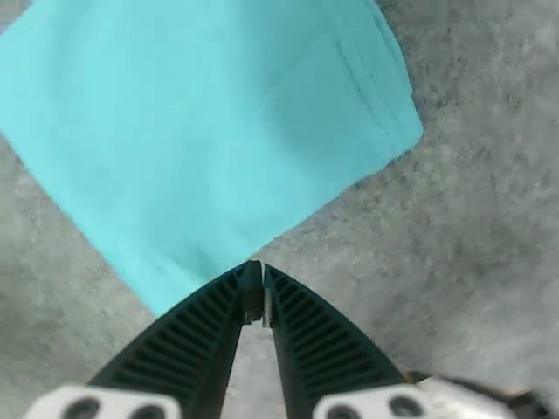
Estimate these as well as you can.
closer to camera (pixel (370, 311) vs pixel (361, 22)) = pixel (361, 22)
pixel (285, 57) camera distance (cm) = 18.3
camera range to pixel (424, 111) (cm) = 18.7
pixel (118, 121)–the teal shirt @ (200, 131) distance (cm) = 4.3
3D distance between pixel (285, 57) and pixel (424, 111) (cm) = 7.0
